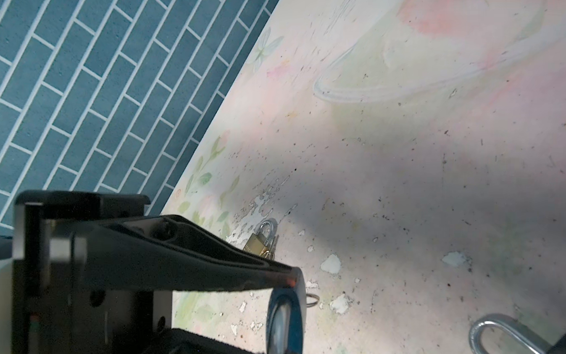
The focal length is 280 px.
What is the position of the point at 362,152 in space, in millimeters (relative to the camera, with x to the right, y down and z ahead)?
(81, -22, 298)

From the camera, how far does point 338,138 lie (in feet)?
1.090

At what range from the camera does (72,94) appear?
0.564 m

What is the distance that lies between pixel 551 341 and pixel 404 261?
8.8cm

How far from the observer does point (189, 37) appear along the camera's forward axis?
654mm

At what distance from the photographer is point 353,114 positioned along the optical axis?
1.091 feet

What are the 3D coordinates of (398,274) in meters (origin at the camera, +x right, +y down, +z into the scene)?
(0.088, 0.071, 0.217)

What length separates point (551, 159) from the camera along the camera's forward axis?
18.7 cm

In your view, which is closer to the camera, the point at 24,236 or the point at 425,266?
the point at 24,236

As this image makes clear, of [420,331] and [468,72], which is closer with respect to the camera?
[420,331]

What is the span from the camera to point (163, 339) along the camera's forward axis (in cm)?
13.9

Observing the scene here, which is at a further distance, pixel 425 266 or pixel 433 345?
pixel 425 266

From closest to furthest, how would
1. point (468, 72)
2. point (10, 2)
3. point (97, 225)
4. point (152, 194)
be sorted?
point (97, 225), point (468, 72), point (10, 2), point (152, 194)

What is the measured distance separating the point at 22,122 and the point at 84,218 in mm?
600

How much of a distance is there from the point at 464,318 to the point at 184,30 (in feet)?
2.257

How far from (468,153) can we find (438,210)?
4.7cm

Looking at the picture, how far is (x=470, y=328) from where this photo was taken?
0.172 metres

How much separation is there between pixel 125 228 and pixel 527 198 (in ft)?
0.751

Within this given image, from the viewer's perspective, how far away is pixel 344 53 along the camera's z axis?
39.9 centimetres

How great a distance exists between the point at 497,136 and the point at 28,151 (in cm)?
73.7

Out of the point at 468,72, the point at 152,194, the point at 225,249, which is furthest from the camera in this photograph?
the point at 152,194

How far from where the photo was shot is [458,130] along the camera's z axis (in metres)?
0.238

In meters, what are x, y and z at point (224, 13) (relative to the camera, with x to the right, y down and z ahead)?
(-0.136, -0.345, 0.681)
